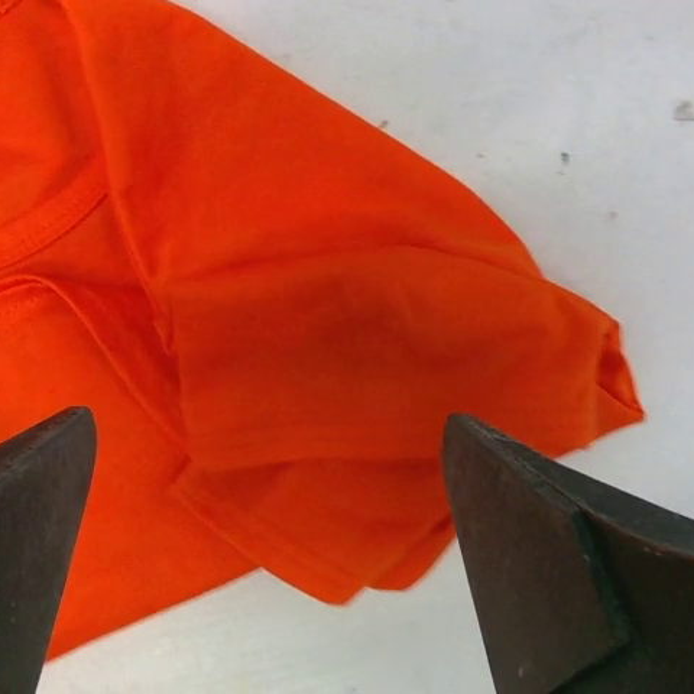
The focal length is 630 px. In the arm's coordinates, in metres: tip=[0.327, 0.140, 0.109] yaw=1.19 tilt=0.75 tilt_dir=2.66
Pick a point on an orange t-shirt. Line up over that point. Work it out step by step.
Orange t-shirt: pixel (77, 220)
Spot straight below the gripper: (248, 369)
Error right in the image ≈ -0.064 m
Error up in the image ≈ 0.054 m
Image right, in the arm's axes = (cos(yaw), sin(yaw)) = (cos(1.19), sin(1.19)) = (0.372, 0.928)
Image up, in the arm's axes = (-sin(yaw), cos(yaw)) = (-0.928, 0.372)
Move = error right · image right + error up · image up = -0.064 · (0.372, 0.928) + 0.054 · (-0.928, 0.372) = (-0.074, -0.039) m
New position = tip + move = (0.327, 0.140) + (-0.074, -0.039) = (0.253, 0.101) m
Length of the move = √((-0.074)² + (-0.039)²) = 0.084 m
Already lined up (within 0.02 m)? 0.084 ≥ 0.02, so no
